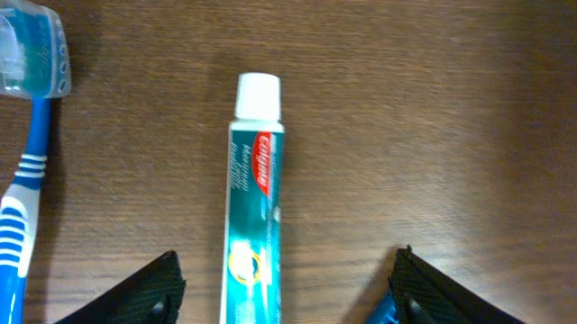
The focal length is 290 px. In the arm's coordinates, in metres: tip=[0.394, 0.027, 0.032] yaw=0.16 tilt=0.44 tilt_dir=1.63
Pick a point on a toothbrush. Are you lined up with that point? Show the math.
Toothbrush: at (34, 64)
Where the gripper would land: (284, 242)
Error right in the picture ~ -0.096 m
Error up in the picture ~ 0.070 m
Picture right, in the arm's axes = (cos(yaw), sin(yaw)) = (cos(0.16), sin(0.16)) = (0.987, 0.159)
Picture up, in the arm's axes = (-sin(yaw), cos(yaw)) = (-0.159, 0.987)
Move = error right * picture right + error up * picture up = -0.096 * (0.987, 0.159) + 0.070 * (-0.159, 0.987) = (-0.106, 0.054) m
New position = tip + move = (0.394, 0.027) + (-0.106, 0.054) = (0.288, 0.081) m
Distance to move = sqrt((-0.106)**2 + 0.054**2) = 0.119 m
Lined up (within 0.02 m)? 0.119 >= 0.02, so no
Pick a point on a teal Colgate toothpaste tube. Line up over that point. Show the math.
Teal Colgate toothpaste tube: at (251, 262)
Where the gripper would land: (284, 242)
Error right in the picture ~ -0.014 m
Error up in the picture ~ -0.007 m
Picture right, in the arm's axes = (cos(yaw), sin(yaw)) = (cos(0.16), sin(0.16)) = (0.987, 0.159)
Picture up, in the arm's axes = (-sin(yaw), cos(yaw)) = (-0.159, 0.987)
Move = error right * picture right + error up * picture up = -0.014 * (0.987, 0.159) + (-0.007) * (-0.159, 0.987) = (-0.013, -0.009) m
New position = tip + move = (0.394, 0.027) + (-0.013, -0.009) = (0.381, 0.018) m
Distance to move = sqrt((-0.013)**2 + (-0.009)**2) = 0.016 m
Lined up before moving (within 0.02 m)? 0.016 < 0.02, so yes
